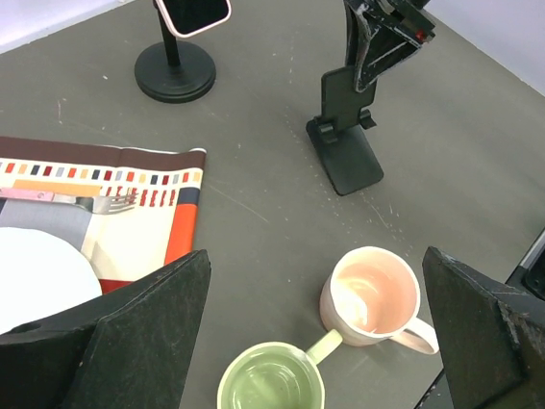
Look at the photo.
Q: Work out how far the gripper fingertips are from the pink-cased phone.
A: 364 mm.
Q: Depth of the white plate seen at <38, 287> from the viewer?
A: 378 mm.
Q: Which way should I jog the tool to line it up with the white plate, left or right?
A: Left.
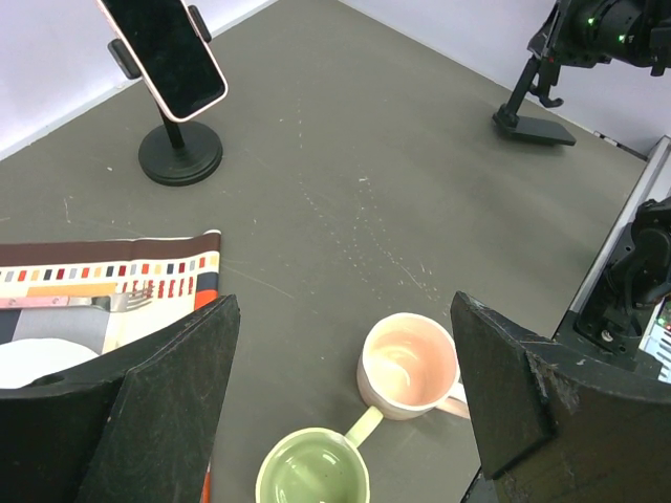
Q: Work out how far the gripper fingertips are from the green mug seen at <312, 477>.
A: 304 mm.
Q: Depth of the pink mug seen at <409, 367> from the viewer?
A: 442 mm.
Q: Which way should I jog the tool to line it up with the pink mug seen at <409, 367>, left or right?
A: Right.
